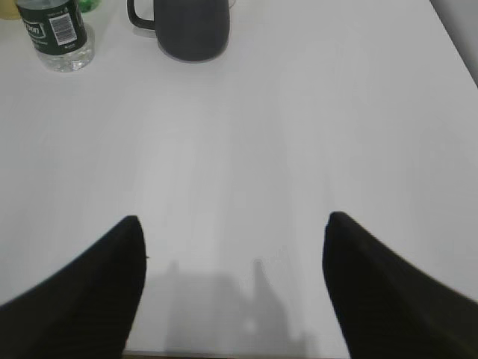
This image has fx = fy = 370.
Distance from the claw tips to the handle is estimated at 39.0 centimeters.
Relative to my fingers, the black mug is on my left.
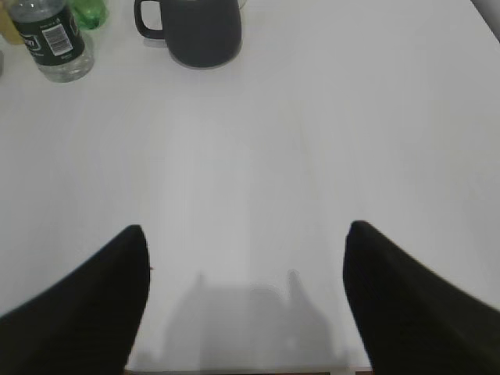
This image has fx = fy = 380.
Distance from the claw tips to the black mug is estimated at 33.3 centimeters.
Relative to my fingers, the bottle at <45, 23> is on my left.
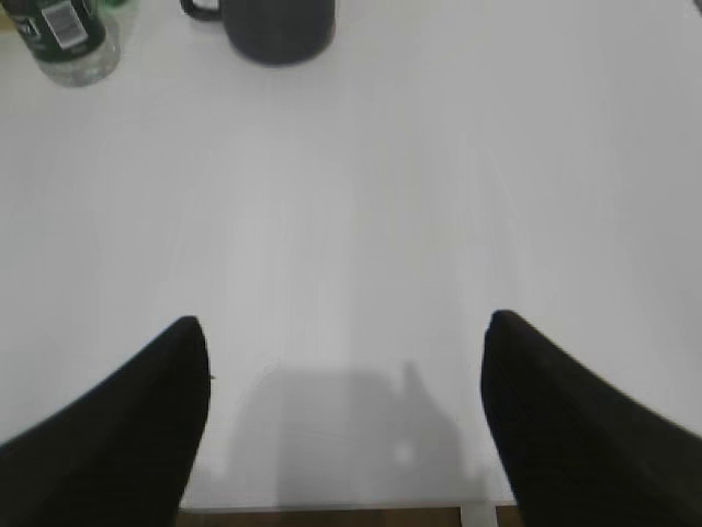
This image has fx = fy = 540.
Distance from the claw tips to the bottle at <67, 37> is estimated at 34.2 centimeters.
Relative to my fingers, the black mug is on my left.
